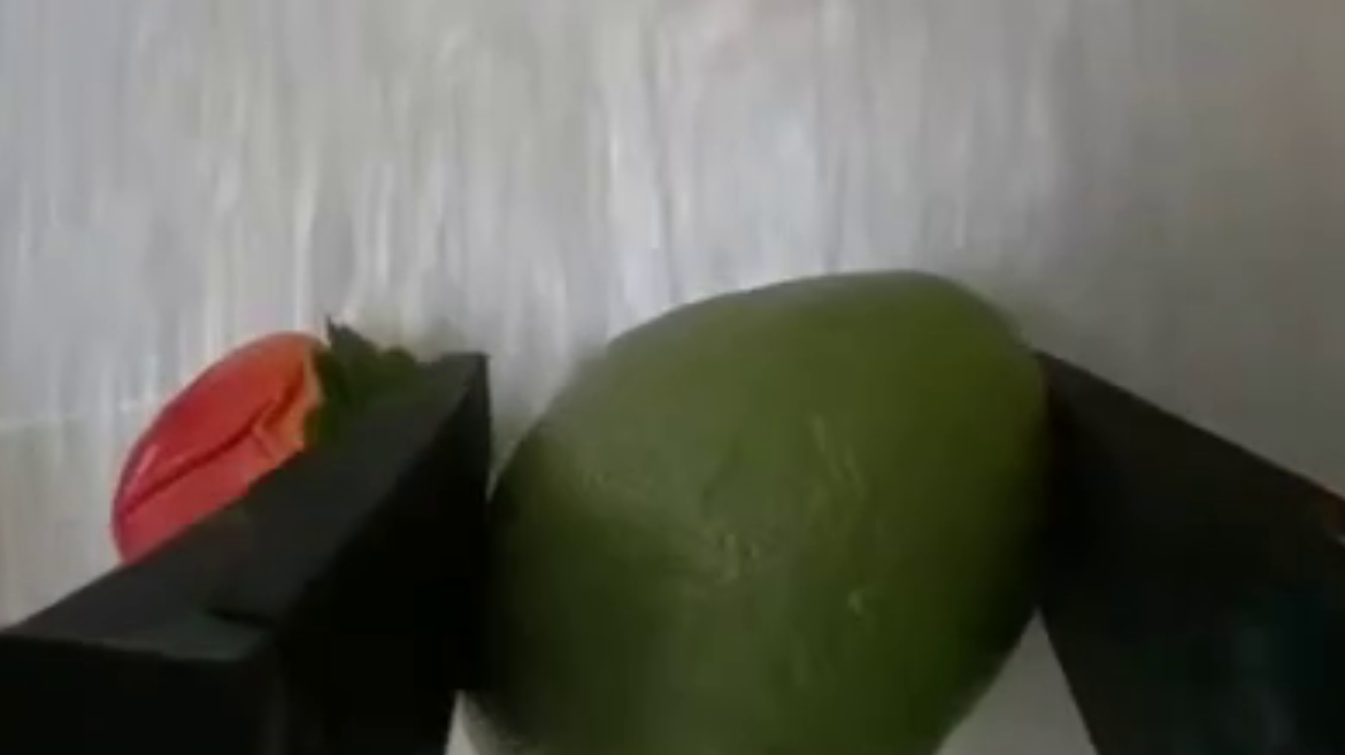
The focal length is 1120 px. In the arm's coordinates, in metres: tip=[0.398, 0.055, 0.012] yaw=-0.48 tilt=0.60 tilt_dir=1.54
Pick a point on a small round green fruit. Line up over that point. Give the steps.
Small round green fruit: pixel (760, 536)
Where the gripper would land: (748, 412)
Offset right in the image ≈ 0.006 m
Offset up in the image ≈ -0.010 m
Image right, in the arm's axes = (cos(yaw), sin(yaw)) = (cos(-0.48), sin(-0.48)) = (0.887, -0.462)
Image up, in the arm's axes = (-sin(yaw), cos(yaw)) = (0.462, 0.887)
Move = offset right × image right + offset up × image up = 0.006 × (0.887, -0.462) + (-0.010) × (0.462, 0.887) = (0.001, -0.012) m
New position = tip + move = (0.398, 0.055) + (0.001, -0.012) = (0.399, 0.043) m
Length of the move = √(0.001² + (-0.012)²) = 0.012 m
Lined up before the move (within 0.02 m)? 0.012 < 0.02, so yes
